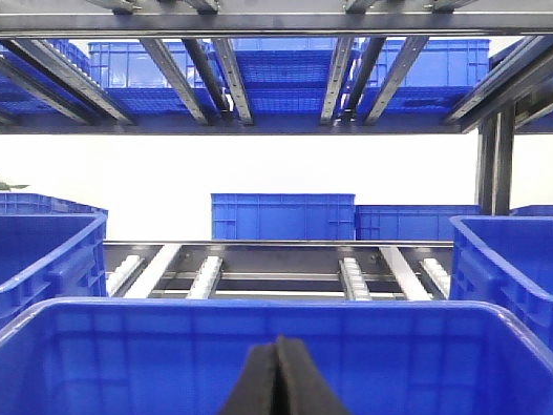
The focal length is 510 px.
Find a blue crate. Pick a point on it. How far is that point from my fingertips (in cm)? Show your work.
Where the fingertips would meet: at (277, 380), depth ~ 11.7 cm
Blue crate: at (241, 215), depth ~ 133.2 cm
Forward = object depth - fingertip depth = 133.2 - 11.7 = 121.5 cm
Right of the fingertips ~ -8.6 cm
Down from the fingertips ~ -9.7 cm
Straight-line distance = sqrt(forward**2 + right**2 + down**2) = sqrt(121.5**2 + (-8.6)**2 + (-9.7)**2) = 122.2 cm
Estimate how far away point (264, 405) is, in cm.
8.7
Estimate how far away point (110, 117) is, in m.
1.802
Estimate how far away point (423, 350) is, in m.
0.460
